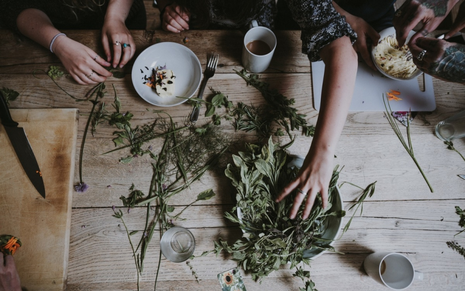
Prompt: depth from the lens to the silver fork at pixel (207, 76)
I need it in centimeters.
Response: ~80.5 centimeters.

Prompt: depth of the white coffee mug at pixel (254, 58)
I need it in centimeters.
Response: ~74.2 centimeters.

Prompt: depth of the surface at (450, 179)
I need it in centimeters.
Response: ~78.2 centimeters.

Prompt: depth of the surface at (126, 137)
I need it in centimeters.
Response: ~76.6 centimeters.

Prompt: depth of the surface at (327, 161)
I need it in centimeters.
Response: ~68.1 centimeters.

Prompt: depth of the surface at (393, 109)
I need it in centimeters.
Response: ~80.4 centimeters.

